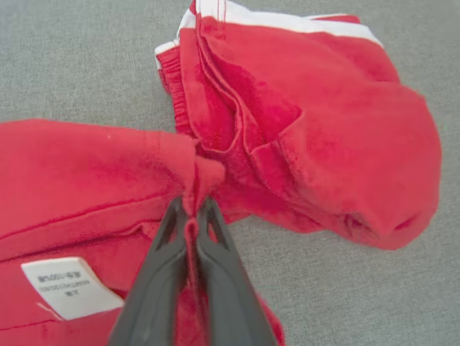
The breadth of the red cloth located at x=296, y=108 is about 14.6 centimetres.
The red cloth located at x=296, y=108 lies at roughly 13.8 centimetres from the camera.
